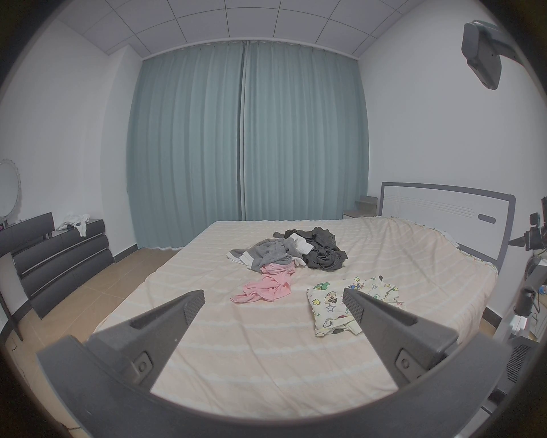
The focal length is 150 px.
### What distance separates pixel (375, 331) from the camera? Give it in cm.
5 cm or so.

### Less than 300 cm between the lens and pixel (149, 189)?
yes

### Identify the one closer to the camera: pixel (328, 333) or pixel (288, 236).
Pixel (328, 333) is nearer the lens.

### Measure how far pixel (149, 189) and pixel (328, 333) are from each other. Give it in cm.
I'd say 220 cm.

